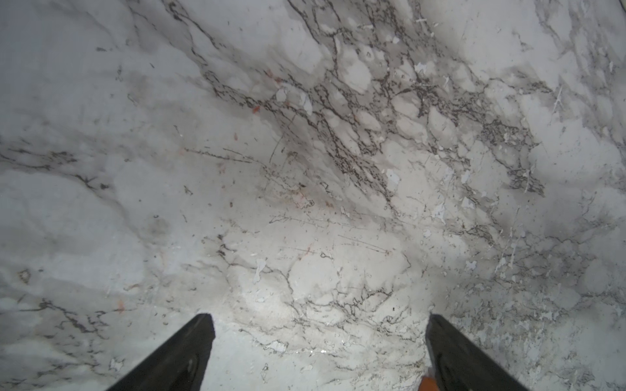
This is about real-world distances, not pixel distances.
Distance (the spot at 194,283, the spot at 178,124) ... 9.2 centimetres
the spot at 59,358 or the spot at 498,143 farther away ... the spot at 498,143
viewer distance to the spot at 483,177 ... 21.2 centimetres
